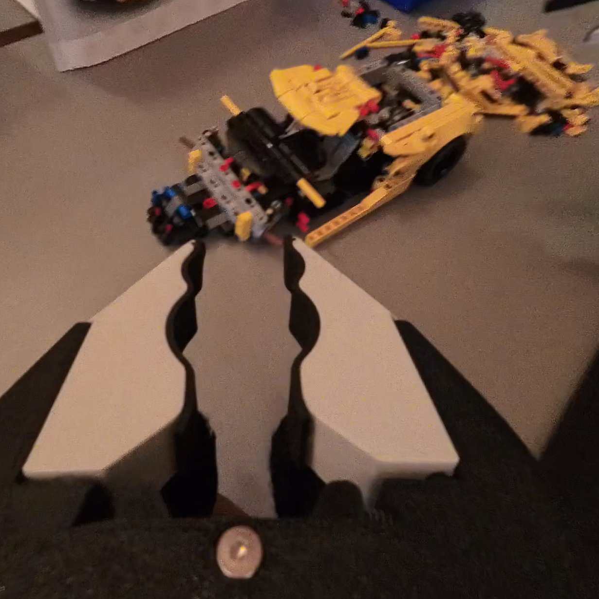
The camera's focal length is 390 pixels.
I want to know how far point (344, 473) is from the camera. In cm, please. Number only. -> 7.1
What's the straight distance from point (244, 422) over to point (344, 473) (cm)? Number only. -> 16.3
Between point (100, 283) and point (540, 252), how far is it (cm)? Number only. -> 32.5
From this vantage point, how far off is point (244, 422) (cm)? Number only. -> 22.4
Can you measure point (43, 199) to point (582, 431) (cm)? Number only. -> 36.5
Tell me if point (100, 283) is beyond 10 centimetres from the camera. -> yes
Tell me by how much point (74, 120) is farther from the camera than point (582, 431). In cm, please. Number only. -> 4.2
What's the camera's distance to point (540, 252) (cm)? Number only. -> 32.9
